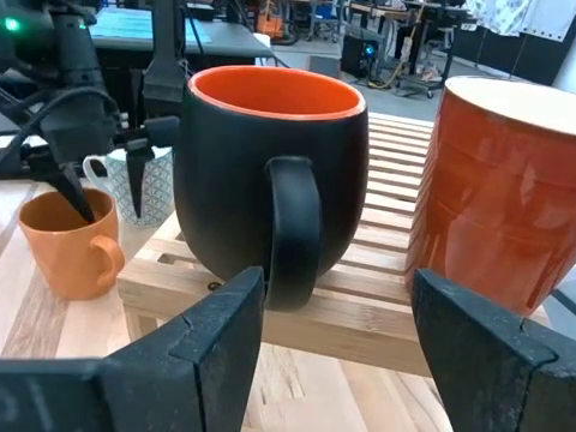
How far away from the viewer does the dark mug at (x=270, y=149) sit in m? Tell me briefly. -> The dark mug at (x=270, y=149) sits about 0.162 m away.
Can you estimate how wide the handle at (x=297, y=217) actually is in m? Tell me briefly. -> 0.018 m, roughly.
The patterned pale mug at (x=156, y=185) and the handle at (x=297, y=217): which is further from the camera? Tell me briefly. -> The patterned pale mug is further away.
